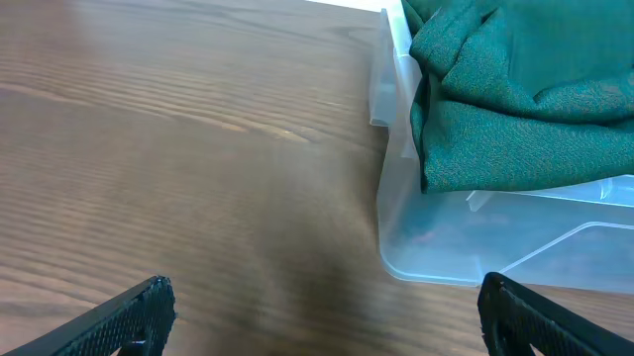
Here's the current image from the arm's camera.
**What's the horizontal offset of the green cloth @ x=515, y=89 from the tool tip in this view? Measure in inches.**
2.6 in to the right

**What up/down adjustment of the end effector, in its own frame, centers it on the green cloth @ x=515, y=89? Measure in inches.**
2.1 in up

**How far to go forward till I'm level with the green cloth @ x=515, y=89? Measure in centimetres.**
3.6 cm

